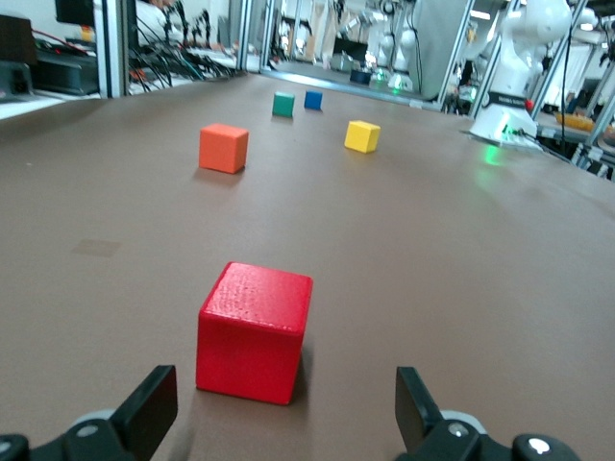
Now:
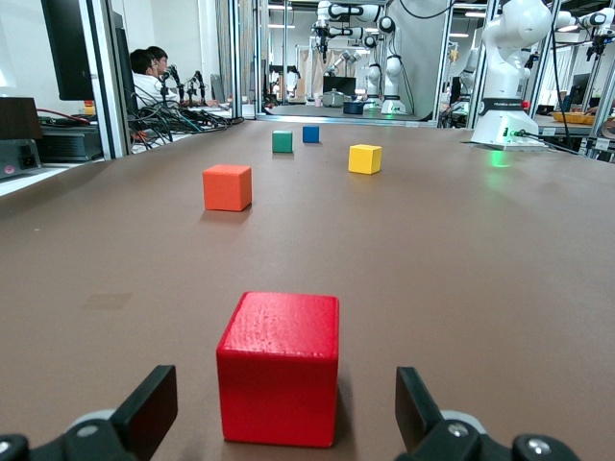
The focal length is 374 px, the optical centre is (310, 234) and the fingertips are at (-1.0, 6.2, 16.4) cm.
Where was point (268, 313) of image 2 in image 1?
[248, 285]
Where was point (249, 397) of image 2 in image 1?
[222, 355]
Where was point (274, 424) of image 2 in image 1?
[241, 380]
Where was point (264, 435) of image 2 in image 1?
[231, 388]
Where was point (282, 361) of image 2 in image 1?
[255, 329]
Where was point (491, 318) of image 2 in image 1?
[450, 311]
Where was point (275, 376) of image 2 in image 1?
[247, 341]
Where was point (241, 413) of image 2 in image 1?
[214, 368]
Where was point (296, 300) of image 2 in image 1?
[275, 275]
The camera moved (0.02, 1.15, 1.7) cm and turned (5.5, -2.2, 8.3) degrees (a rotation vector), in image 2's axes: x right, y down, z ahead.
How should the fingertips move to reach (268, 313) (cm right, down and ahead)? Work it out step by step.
Match in image 1: (248, 285)
Lens distortion: small
With the camera's turn undone = (248, 285) rotated by (-5.5, 2.2, -8.3) degrees = (272, 329)
Disparity in y = 329 − 313 = 16 px
Pixels from centre = 329 − 234 = 95 px
Depth = (focal length × move down − pixels from centre × move ahead) / disparity = (374 × 1.15 − 95 × 1.7) / 16 = (430.1 − 161.5) / 16 = 268.6 / 16 = 16.8 cm
Right of the camera = (x − centre x) × depth / focal length = (268 − 310) × 16.8 / 374 = -1.9 cm
Down from the camera = (y − centre y) × depth / focal length = (313 − 234) × 16.8 / 374 = 3.5 cm
From the fingertips = (right, down, depth) − fingertips = (-1.9, 3.5, 16.8) − (-1.0, 6.2, 16.4) = (-0.9, -2.7, 0.4) cm
If I closed now, would that point be between the fingertips? no
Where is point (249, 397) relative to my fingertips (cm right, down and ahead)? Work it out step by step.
Match in image 1: (222, 355)
Lens distortion: small
With the camera's turn undone = (222, 355) rotated by (-5.5, 2.2, -8.3) degrees = (255, 406)
Disparity in y = 406 − 397 = 9 px, too small to triangulate
Estimated depth ≈ 15.1 cm
Right of the camera = (x − centre x) × depth / focal length = (249 − 310) × 15.1 / 374 = -2.5 cm
Down from the camera = (y − centre y) × depth / focal length = (397 − 234) × 15.1 / 374 = 6.6 cm
From the fingertips = (right, down, depth) − fingertips = (-2.5, 6.6, 15.1) − (-1.0, 6.2, 16.4) = (-1.5, 0.4, -1.3) cm
If I closed now, would that point be between the fingertips? yes
